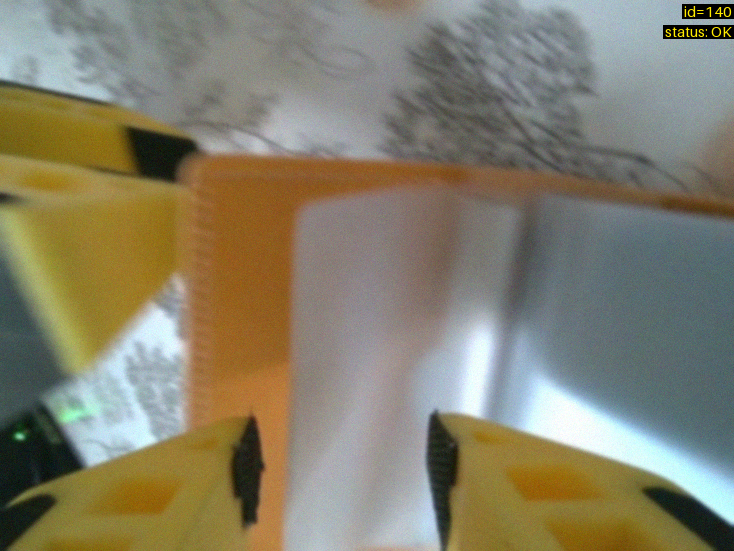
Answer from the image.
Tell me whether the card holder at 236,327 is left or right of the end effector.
Going by the photo, left.

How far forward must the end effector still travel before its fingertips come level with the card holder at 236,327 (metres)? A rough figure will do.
0.02 m more.

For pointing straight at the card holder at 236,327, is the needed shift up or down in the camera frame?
The answer is up.

